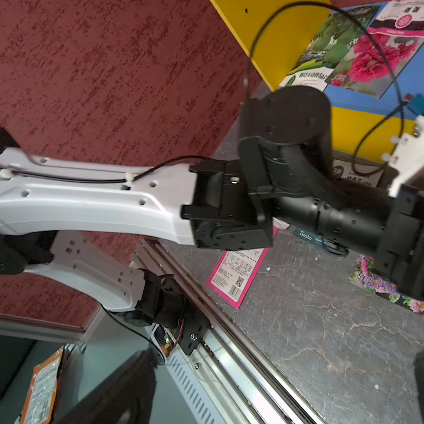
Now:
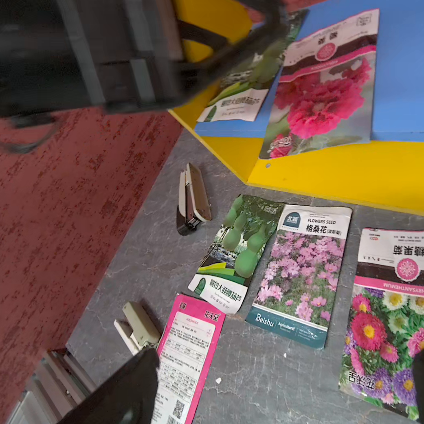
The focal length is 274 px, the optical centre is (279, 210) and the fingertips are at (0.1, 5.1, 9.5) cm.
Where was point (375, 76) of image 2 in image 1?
[412, 57]
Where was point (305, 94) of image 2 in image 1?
[372, 49]
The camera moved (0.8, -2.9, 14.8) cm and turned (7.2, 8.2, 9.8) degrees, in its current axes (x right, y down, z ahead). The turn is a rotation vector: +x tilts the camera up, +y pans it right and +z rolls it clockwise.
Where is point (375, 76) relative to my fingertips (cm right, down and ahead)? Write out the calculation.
In image 1: (412, 57)
Lens distortion: small, but non-square pixels can throw off triangulation
Depth ≈ 25.8 cm
Right of the camera ≈ 9.0 cm
Down from the camera ≈ -11.8 cm
From the fingertips = (right, down, depth) - fingertips = (9.0, -11.8, 25.8) - (0.1, 5.1, 9.5) = (8.9, -16.9, 16.3) cm
Between the fingers? no
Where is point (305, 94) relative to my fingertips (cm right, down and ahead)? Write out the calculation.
In image 1: (372, 49)
Lens distortion: small, but non-square pixels can throw off triangulation
Depth ≈ 29.2 cm
Right of the camera ≈ 2.8 cm
Down from the camera ≈ -11.5 cm
From the fingertips = (right, down, depth) - fingertips = (2.8, -11.5, 29.2) - (0.1, 5.1, 9.5) = (2.7, -16.6, 19.7) cm
Between the fingers? no
